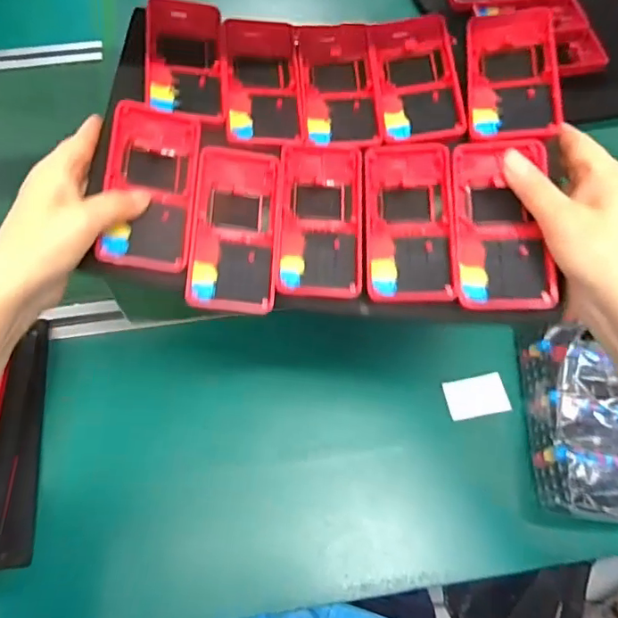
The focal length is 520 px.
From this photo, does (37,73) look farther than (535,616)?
Yes

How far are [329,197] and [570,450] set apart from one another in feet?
1.066

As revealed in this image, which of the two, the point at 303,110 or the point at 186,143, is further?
the point at 303,110

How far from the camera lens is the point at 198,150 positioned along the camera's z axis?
0.381 m

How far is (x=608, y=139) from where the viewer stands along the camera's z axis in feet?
2.053

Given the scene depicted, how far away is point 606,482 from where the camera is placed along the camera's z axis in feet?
1.604

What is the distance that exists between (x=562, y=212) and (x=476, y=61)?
16.3cm

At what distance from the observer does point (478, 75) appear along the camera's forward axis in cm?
43.3

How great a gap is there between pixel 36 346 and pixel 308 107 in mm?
345

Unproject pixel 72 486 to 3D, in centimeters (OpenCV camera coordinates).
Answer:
(-26.2, 19.6, 54.2)

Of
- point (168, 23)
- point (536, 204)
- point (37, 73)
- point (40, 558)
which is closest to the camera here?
point (536, 204)

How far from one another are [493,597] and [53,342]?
64.4 cm

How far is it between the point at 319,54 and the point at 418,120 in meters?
0.208

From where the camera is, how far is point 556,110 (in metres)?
0.402

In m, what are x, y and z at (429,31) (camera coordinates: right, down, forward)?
(0.101, -0.238, 0.468)

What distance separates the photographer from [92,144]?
0.352 m

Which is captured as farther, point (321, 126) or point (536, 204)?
point (321, 126)

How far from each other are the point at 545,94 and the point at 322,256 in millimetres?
210

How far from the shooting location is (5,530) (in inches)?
17.32

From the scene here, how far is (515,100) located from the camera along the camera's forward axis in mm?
416

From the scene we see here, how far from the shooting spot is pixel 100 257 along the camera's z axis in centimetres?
32.9

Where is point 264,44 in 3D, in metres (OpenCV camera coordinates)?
(-0.040, -0.224, 0.446)

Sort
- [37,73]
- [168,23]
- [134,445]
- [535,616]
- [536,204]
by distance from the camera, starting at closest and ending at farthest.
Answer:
[536,204] → [168,23] → [134,445] → [535,616] → [37,73]
